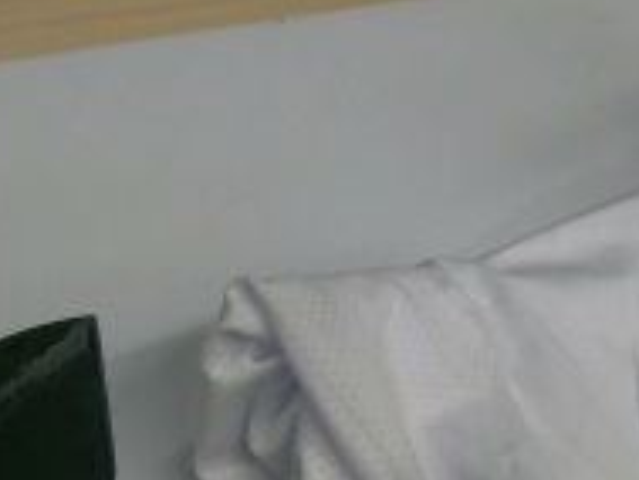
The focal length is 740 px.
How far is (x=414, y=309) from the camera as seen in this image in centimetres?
18.1

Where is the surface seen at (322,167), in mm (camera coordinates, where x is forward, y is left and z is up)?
(258, -2, 25)

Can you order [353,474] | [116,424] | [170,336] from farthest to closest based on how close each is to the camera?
[170,336]
[116,424]
[353,474]

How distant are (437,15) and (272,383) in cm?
24.8

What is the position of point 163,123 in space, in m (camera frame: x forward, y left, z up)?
(0.255, 0.051, 0.038)

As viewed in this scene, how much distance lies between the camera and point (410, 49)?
32.7 centimetres

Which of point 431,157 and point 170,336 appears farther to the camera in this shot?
point 431,157

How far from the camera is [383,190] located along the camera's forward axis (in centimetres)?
25.6

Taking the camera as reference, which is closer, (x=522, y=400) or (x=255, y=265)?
(x=522, y=400)

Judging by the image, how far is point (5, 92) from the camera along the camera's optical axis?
0.25 meters

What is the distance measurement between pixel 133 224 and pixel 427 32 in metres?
0.18

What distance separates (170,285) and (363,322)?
0.07 meters

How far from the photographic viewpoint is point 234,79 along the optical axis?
11.05 inches

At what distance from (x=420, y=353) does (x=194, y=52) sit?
16.4cm

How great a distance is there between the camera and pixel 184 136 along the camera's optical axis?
0.25 m

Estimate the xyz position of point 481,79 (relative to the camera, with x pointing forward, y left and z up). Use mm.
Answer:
(322, -72, 70)

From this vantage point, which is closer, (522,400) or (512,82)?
(522,400)

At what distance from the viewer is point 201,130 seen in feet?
0.84

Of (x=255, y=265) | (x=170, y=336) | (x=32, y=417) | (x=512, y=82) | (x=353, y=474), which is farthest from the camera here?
(x=512, y=82)

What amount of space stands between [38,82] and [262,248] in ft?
0.31

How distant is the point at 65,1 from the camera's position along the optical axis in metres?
0.33

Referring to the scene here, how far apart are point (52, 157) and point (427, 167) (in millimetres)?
125

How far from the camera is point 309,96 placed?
285mm
